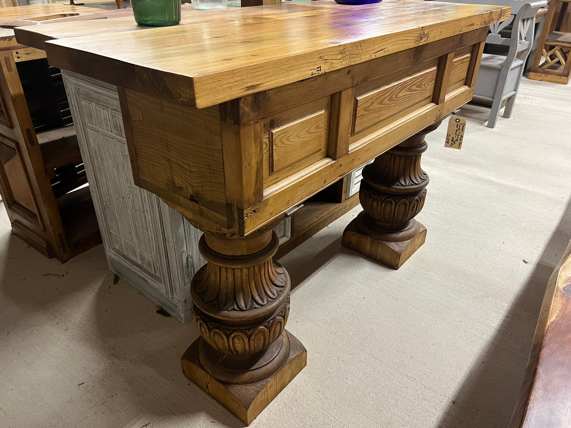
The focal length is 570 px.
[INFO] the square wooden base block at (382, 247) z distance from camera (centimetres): 200
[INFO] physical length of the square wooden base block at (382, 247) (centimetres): 27
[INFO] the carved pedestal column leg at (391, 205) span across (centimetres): 21
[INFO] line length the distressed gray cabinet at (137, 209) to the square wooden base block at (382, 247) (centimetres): 86
